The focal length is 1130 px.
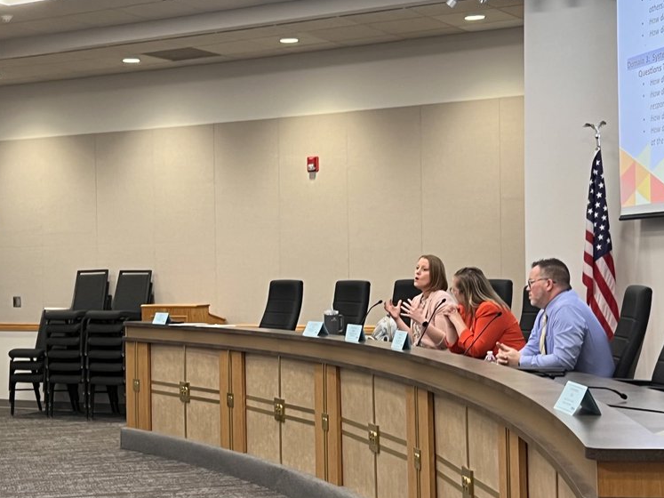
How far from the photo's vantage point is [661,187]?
749 cm

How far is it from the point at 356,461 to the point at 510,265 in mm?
4143

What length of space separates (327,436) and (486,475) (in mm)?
2417

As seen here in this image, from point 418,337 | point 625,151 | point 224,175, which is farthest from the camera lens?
point 224,175

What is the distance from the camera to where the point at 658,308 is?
7.80 metres

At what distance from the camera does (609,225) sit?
8011 mm

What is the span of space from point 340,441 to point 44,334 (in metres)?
5.95

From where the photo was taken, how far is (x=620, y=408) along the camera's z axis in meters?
3.50

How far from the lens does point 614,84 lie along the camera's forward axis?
26.8 feet

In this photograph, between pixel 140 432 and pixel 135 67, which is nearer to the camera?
pixel 140 432

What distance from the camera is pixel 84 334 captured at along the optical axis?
11.1 metres

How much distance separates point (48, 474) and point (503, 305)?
3.55 metres

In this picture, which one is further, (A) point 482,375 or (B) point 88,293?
(B) point 88,293

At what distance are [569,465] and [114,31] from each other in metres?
8.11

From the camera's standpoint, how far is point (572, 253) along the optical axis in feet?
27.3

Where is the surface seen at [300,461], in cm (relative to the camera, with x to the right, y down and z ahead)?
(-20, 130, 696)

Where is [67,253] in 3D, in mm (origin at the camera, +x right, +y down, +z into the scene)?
(-2878, 42, 12170)

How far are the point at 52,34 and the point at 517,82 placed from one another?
13.9 ft

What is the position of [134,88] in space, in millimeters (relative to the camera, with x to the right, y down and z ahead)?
(-2074, -1688, 11836)

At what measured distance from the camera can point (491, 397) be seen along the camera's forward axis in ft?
13.5

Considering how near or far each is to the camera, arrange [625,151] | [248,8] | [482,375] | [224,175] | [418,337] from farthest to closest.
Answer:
[224,175] → [248,8] → [625,151] → [418,337] → [482,375]

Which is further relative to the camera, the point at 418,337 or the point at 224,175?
the point at 224,175

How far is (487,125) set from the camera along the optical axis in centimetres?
1008
